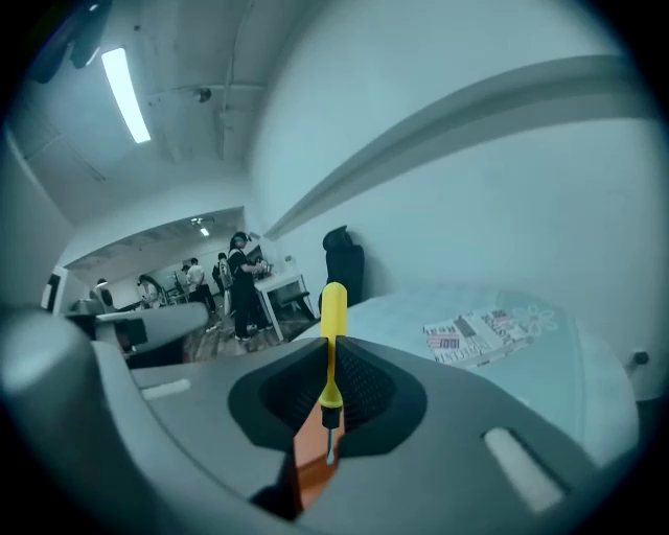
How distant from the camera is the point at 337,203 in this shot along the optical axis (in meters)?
1.137

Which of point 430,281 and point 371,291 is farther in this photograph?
point 371,291

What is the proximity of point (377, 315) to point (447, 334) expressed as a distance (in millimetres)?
312

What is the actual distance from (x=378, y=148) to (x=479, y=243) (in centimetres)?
64.3

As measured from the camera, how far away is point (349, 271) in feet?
3.390

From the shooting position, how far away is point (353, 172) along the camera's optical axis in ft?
3.005

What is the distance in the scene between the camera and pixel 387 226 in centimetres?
87.4

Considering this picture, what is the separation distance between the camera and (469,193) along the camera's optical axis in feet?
1.613

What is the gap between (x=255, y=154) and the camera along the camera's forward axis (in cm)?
186.5

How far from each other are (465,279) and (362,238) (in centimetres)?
66.3

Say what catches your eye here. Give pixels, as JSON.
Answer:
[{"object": "screwdriver", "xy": [332, 312]}, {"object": "box", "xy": [310, 460]}]

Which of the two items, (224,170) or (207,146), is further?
(224,170)

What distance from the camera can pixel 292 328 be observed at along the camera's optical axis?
7.123ft

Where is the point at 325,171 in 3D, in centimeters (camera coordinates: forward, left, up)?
(91.1, 6.0, 57.2)

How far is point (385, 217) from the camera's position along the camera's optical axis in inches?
33.96

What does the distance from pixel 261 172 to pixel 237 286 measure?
5.427 ft

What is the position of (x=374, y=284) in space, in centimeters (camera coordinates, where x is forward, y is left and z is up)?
(109.4, -28.1, -15.5)
